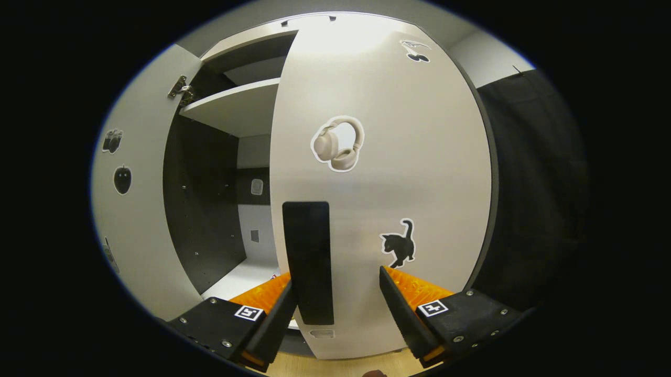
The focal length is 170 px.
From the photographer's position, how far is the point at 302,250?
11.3 cm

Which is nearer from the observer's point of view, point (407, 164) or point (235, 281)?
point (407, 164)

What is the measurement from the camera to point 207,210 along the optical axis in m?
0.305

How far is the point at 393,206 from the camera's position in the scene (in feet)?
0.456

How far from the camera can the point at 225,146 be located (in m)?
0.369

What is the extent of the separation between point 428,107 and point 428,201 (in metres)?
0.111

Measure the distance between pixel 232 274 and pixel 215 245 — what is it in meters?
0.113

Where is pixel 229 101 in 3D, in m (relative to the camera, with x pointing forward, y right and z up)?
(0.206, -0.189, 0.182)

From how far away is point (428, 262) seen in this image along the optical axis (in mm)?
144

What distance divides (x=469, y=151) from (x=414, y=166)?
0.267 ft

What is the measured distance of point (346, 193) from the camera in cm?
13.8

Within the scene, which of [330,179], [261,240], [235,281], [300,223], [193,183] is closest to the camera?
[300,223]

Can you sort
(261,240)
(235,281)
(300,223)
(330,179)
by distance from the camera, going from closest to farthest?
(300,223) < (330,179) < (235,281) < (261,240)

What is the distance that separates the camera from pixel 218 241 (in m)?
0.337

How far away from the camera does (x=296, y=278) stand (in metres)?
0.115

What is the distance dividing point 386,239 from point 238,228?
46.8 cm

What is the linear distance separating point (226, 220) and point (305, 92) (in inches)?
16.61

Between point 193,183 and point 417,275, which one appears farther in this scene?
point 193,183

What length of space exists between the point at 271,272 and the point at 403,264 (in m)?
0.398

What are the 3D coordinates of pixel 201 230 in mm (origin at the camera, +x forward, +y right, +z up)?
(275, -303, -97)

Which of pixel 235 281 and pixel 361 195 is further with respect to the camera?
pixel 235 281

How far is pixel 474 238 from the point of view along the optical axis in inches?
5.67

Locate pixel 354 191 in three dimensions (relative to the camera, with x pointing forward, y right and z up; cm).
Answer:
(13.8, 1.4, 0.1)
